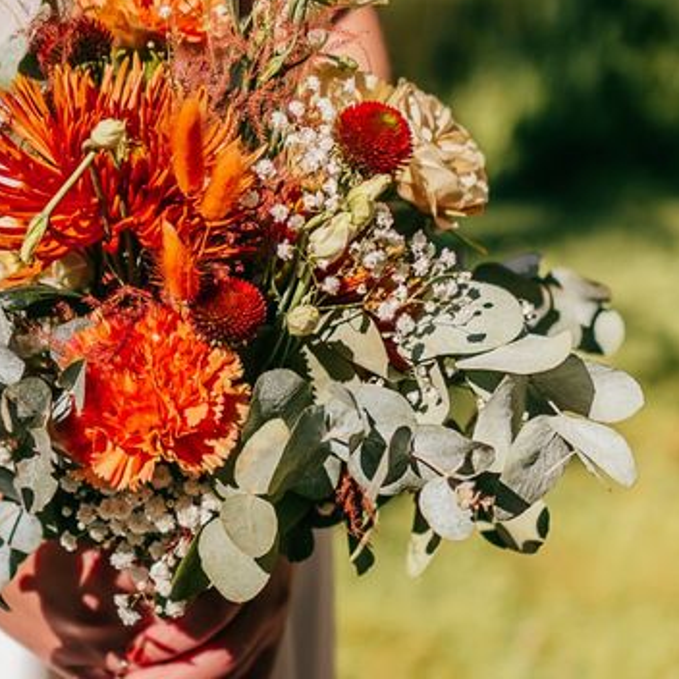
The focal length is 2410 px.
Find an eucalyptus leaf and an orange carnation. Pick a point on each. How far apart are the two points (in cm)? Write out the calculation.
Eucalyptus leaf: pixel (523, 355), depth ~ 98.2 cm
Orange carnation: pixel (153, 398), depth ~ 92.0 cm
Offset across the image ~ 15.3 cm
Depth offset = 98.2 - 92.0 = 6.2 cm
Total distance = sqrt(offset across the image**2 + depth offset**2) = sqrt(15.3**2 + 6.2**2) = 16.5 cm
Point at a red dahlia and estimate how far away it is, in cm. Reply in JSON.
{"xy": [70, 41], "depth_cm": 97.5}
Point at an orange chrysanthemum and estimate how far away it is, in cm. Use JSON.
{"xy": [114, 180], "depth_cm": 93.6}
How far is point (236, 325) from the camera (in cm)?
93.0
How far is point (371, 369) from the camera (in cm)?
96.3
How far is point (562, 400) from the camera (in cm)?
100.1
